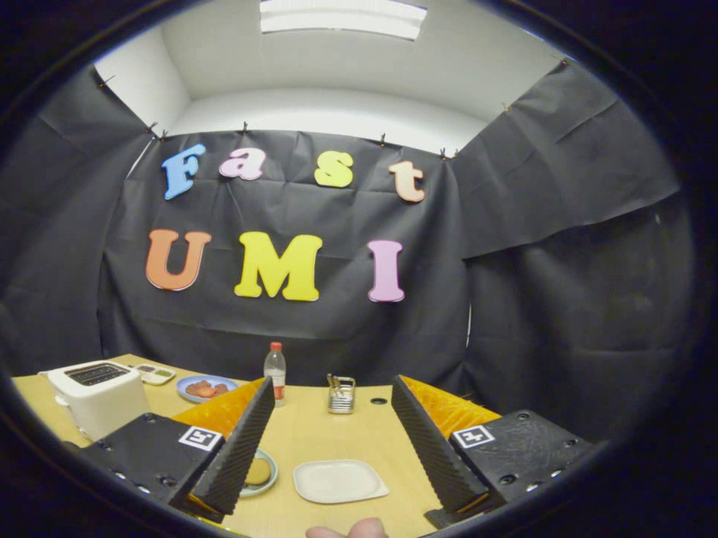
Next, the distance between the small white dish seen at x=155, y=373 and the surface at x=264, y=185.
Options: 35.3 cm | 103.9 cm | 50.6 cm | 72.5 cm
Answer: 103.9 cm
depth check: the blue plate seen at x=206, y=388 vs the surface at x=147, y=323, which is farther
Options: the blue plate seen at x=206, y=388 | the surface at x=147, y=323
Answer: the surface at x=147, y=323
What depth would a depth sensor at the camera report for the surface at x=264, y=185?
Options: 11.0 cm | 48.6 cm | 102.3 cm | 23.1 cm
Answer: 102.3 cm
